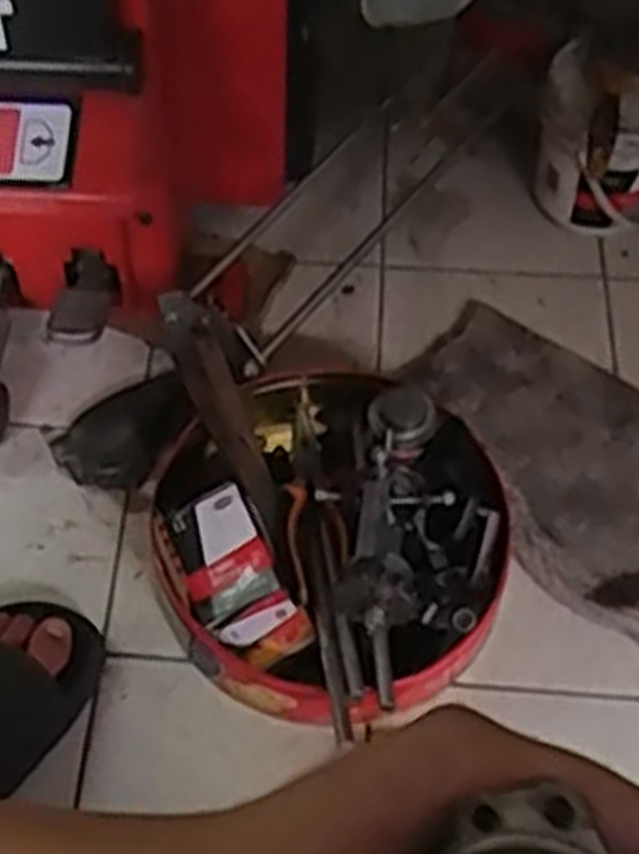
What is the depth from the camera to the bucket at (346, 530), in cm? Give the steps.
Edges: (337, 371), (339, 743)
True size parallel to the image plane ≈ 27.1 cm
Size in the image = √((339 - 337)² + (743 - 371)²) = 372 px
Focal length ≈ 1180 px
Distance from the camera = focal length × true size / size in the image = 1180 × 27.1 / 372 = 86.0 cm
